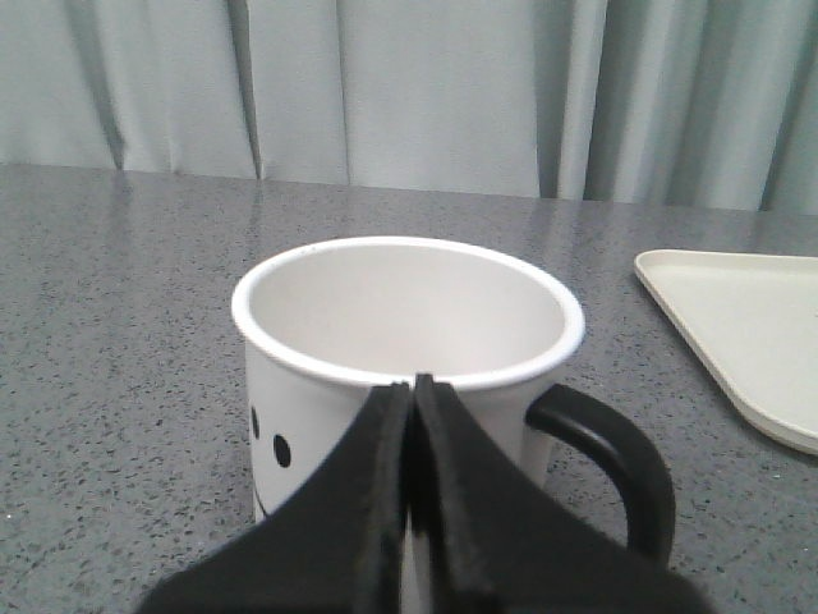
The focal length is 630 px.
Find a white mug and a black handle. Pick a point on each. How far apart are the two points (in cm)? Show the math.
White mug: pixel (339, 319), depth ≈ 21.3 cm
Black handle: pixel (566, 415), depth ≈ 14.6 cm
Gap in the image plane ≈ 6.3 cm
Depth gap = 21.3 − 14.6 = 6.7 cm
Straight-line distance = √(gap in the image plane² + depth gap²) = √(6.3² + 6.7²) = 9.2 cm
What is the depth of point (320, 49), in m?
0.566
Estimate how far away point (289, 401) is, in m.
0.143
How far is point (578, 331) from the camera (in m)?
0.160
